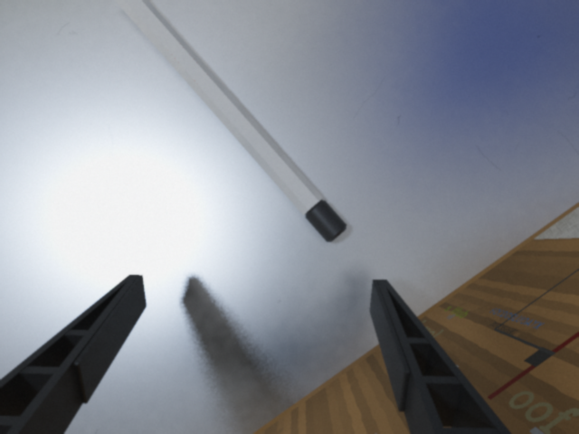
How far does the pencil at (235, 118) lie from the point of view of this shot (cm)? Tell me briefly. The pencil at (235, 118) appears at a camera distance of 13.7 centimeters.
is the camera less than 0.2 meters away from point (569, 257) no
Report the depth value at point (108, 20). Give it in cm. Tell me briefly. The distance from the camera to point (108, 20) is 14.9 centimeters.
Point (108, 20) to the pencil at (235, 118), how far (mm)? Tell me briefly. The actual distance between point (108, 20) and the pencil at (235, 118) is close to 63 millimeters.
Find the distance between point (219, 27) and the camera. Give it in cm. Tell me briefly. The camera is separated from point (219, 27) by 14.8 centimeters.
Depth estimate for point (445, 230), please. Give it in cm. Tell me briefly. The range from the camera to point (445, 230) is 14.0 centimeters.
